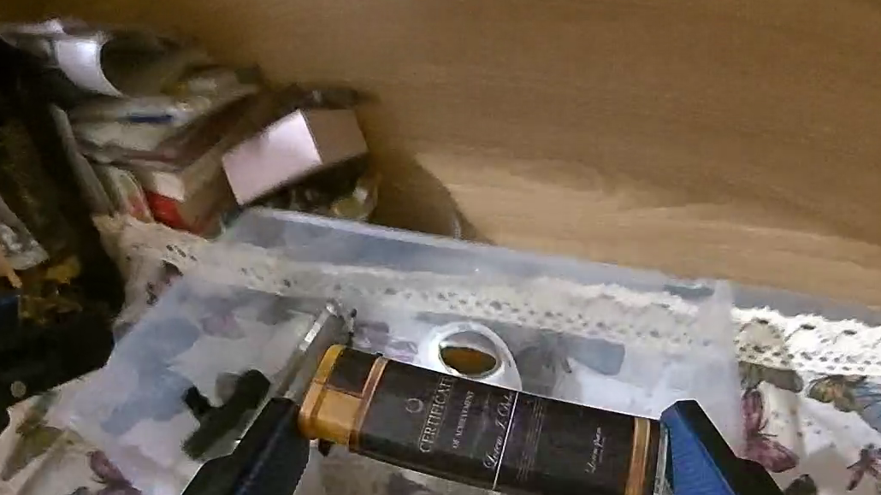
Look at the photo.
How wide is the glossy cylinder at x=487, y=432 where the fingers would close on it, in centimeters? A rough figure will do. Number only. 2
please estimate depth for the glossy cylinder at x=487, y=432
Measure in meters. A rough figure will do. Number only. 0.11
